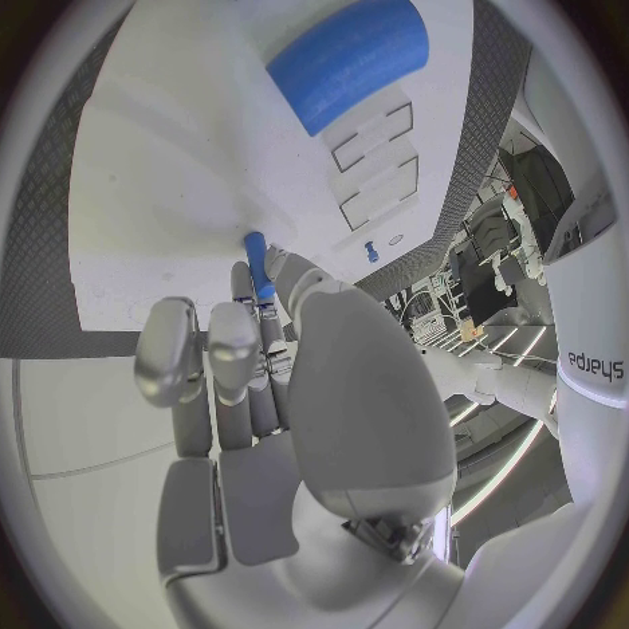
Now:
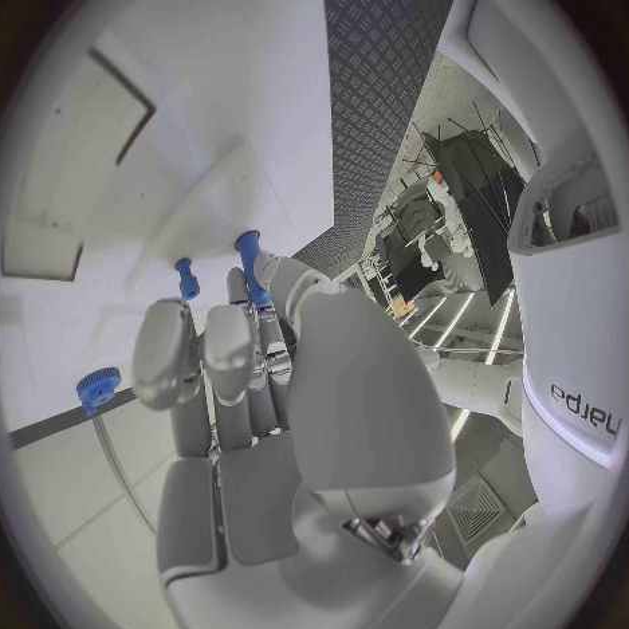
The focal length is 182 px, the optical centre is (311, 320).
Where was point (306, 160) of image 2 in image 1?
[434, 180]
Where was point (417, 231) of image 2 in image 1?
[492, 249]
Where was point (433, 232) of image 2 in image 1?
[508, 253]
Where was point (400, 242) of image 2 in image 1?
[474, 259]
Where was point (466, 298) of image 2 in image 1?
[538, 331]
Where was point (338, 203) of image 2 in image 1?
[441, 211]
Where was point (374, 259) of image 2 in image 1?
[446, 275]
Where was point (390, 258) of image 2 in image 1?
[463, 276]
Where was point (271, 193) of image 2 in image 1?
[413, 196]
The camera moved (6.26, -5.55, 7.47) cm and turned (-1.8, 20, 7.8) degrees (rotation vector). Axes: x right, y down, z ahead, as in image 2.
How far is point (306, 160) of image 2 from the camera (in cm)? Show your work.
Same point in image 1: (434, 180)
Lens distortion: too large to triangulate
Depth by eye ≈ 10.5 cm
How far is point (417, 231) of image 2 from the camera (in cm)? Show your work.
Same point in image 1: (492, 249)
Lens distortion: too large to triangulate
Depth by eye ≈ 137.8 cm
